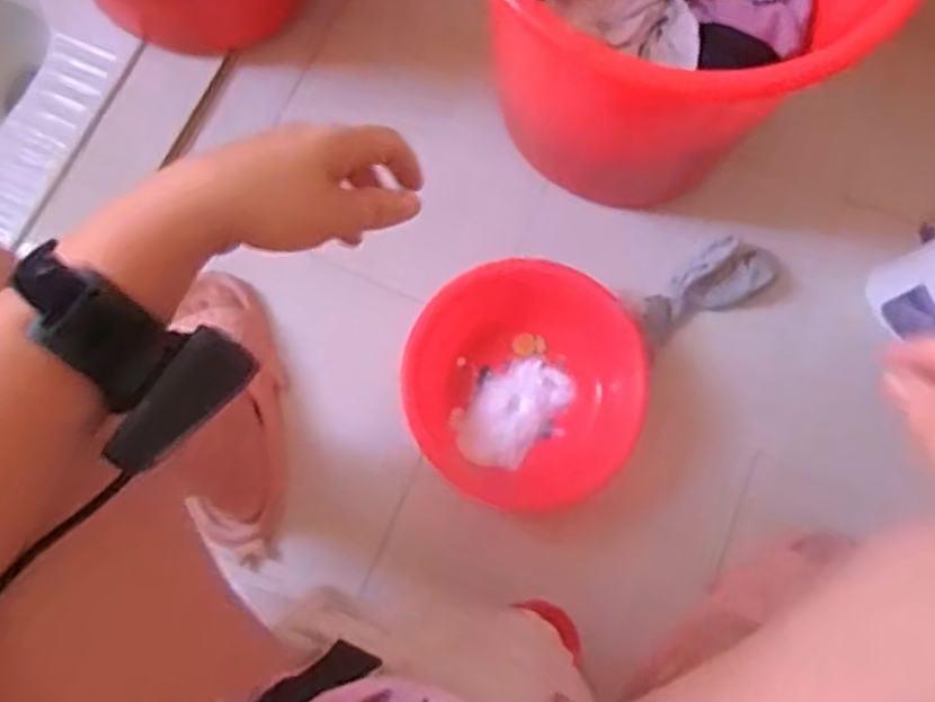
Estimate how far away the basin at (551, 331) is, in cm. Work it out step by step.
Edge pixels: (524, 258), (524, 513)
Real size ≈ 24.7 cm
Size in pixels = 513 − 258 = 255 px
Focal length ≈ 850 px
Distance from the camera = focal length × real size ÷ size in pixels = 850 × 24.7 ÷ 255 = 82.3 cm
